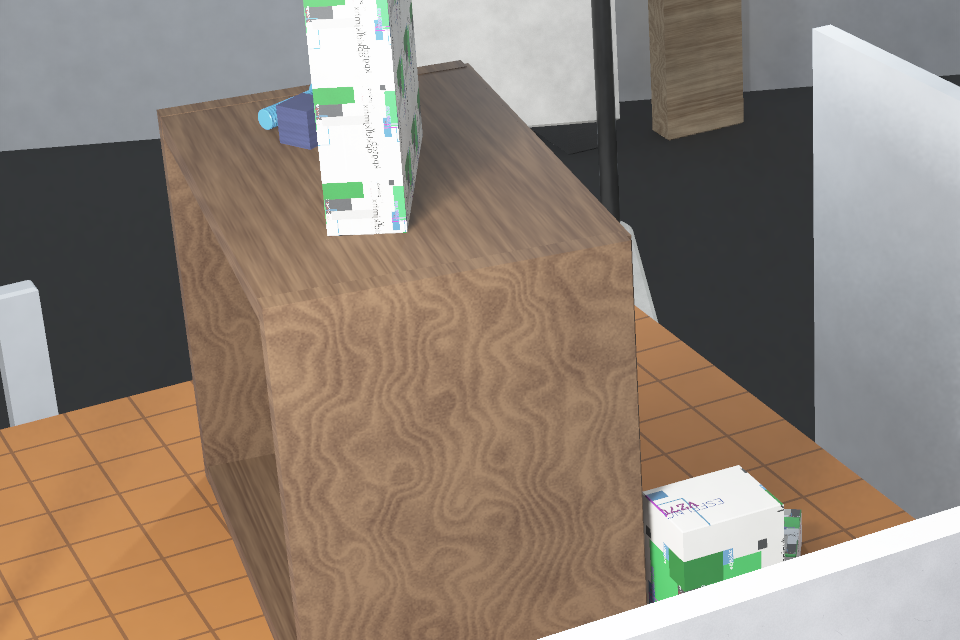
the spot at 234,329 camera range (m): 1.8
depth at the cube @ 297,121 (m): 1.7
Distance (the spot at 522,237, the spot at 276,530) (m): 0.4
